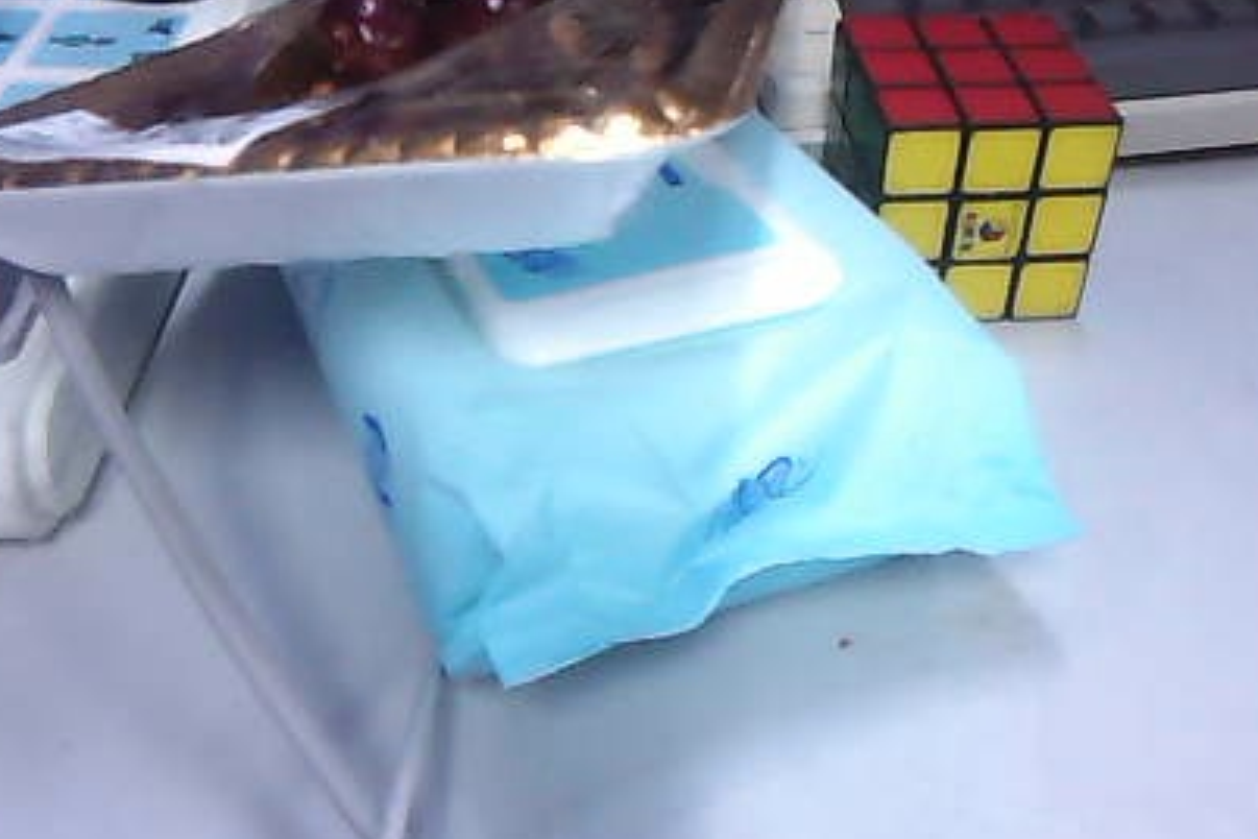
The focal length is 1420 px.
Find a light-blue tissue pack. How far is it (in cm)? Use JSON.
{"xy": [583, 508], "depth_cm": 24.0}
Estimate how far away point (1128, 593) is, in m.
0.279
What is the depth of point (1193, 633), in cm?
27.2
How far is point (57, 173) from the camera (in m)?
0.209
